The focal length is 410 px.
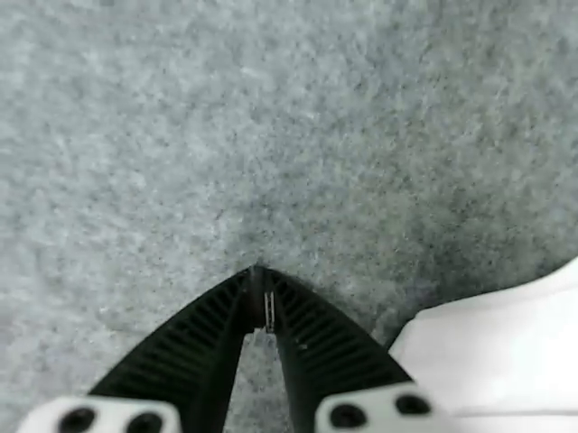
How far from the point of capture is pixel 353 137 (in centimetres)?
11.2

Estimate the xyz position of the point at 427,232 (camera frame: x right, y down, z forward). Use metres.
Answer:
(0.044, 0.006, 0.121)

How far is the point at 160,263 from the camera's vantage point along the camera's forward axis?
0.392ft

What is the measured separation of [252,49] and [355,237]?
5.9 cm

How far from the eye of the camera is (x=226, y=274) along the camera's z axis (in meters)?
0.122

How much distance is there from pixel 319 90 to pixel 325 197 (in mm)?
29

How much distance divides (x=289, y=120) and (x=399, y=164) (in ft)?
0.109

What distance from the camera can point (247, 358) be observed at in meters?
0.130

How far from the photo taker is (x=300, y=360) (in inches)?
3.54

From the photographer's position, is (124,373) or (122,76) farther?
(122,76)

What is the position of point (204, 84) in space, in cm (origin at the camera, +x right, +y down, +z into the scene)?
(-1.9, -3.3, 10.8)

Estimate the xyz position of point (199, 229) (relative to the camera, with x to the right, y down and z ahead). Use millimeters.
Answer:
(-23, 5, 117)

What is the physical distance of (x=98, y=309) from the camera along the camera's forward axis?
0.401ft

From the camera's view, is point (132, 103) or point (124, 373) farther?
point (132, 103)

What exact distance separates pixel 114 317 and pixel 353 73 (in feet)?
0.321

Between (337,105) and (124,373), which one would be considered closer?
(124,373)

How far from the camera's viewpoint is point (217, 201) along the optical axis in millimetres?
115

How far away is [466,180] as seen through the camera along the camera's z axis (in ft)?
0.384

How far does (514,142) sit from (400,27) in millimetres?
45

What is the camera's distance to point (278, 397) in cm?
13.5
